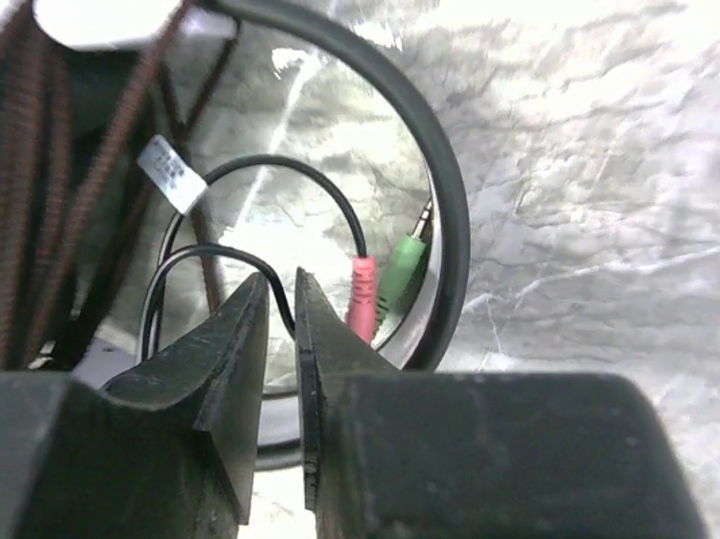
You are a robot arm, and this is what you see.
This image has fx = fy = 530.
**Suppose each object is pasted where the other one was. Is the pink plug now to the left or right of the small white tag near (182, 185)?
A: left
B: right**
A

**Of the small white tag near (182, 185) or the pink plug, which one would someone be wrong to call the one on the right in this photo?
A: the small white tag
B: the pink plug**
A

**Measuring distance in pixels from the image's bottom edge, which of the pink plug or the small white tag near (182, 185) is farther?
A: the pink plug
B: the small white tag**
B

